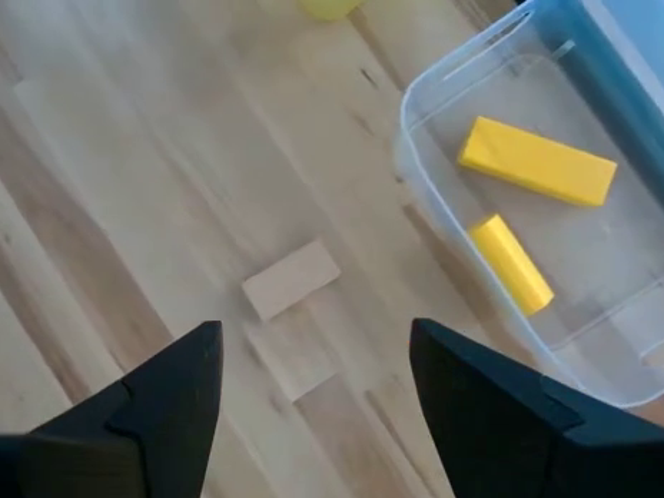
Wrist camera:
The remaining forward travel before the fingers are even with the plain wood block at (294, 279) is 0.19 m.
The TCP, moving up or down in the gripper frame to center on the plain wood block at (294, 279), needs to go 0.06 m down.
